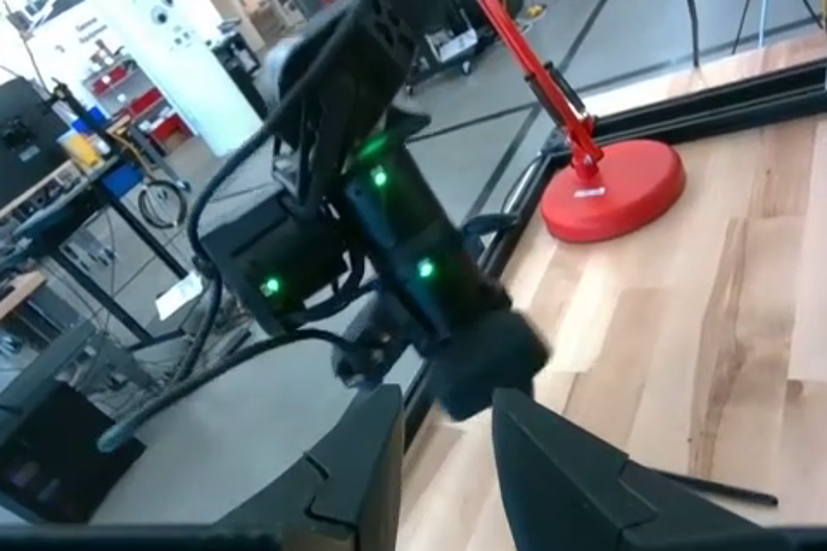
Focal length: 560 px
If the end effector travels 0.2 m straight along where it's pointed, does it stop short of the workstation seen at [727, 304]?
Yes

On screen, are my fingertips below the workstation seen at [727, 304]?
Yes

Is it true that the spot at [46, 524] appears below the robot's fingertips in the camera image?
Yes

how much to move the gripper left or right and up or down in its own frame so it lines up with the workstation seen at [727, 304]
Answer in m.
Right 0.242 m, then down 0.084 m

